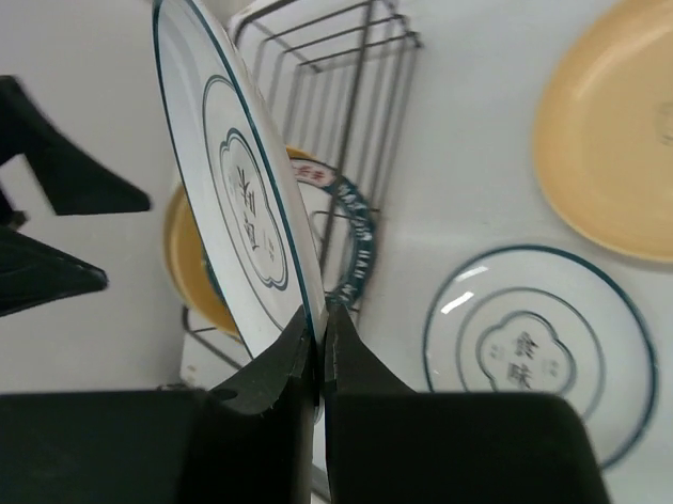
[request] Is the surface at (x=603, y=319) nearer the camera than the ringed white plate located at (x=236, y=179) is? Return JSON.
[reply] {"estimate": false}
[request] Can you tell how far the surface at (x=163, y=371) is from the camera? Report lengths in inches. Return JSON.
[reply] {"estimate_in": 33.6}
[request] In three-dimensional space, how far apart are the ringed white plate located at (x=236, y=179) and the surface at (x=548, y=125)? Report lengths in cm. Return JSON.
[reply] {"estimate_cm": 26.7}
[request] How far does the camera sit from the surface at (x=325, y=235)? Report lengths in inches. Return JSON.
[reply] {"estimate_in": 16.4}
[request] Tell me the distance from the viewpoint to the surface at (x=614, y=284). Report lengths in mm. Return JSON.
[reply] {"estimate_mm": 298}
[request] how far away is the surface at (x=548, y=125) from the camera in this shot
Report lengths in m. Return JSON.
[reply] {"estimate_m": 0.329}
